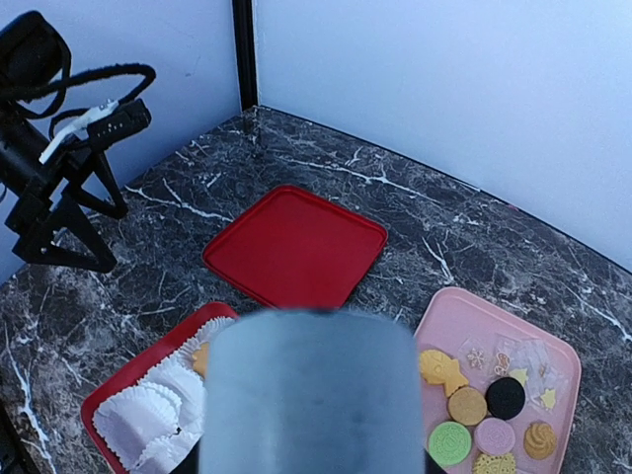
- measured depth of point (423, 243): 44.5 cm
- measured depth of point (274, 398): 6.7 cm
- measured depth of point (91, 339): 33.3 cm
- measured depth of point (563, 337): 34.0 cm
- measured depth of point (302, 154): 58.1 cm
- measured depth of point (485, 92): 44.8 cm
